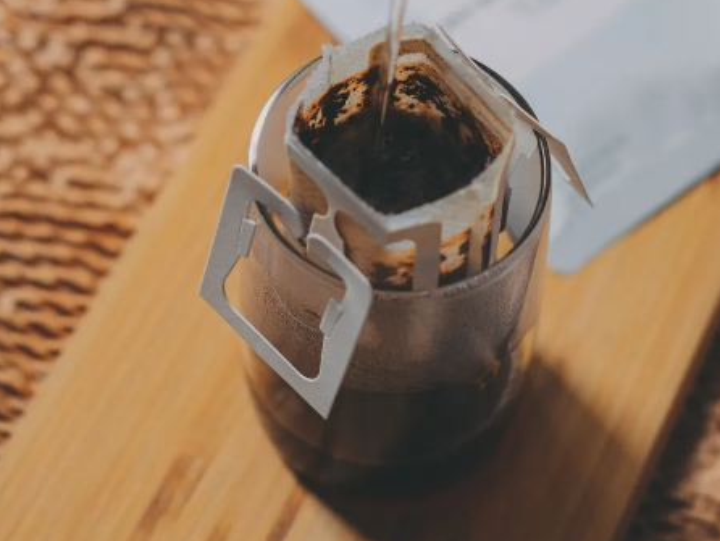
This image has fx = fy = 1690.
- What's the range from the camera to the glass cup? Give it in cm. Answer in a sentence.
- The glass cup lies at roughly 42 centimeters from the camera.
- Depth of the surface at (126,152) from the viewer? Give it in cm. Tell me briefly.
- The surface at (126,152) is at a depth of 58 centimeters.
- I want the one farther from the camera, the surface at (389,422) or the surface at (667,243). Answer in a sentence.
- Looking at the surface at (389,422) and the surface at (667,243), the one further back is the surface at (667,243).
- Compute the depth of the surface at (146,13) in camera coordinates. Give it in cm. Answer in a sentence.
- Relative to the camera, the surface at (146,13) sits at a depth of 61 centimeters.
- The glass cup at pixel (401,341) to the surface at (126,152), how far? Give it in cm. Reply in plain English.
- Straight-line distance, the glass cup at pixel (401,341) to the surface at (126,152): 19 centimeters.
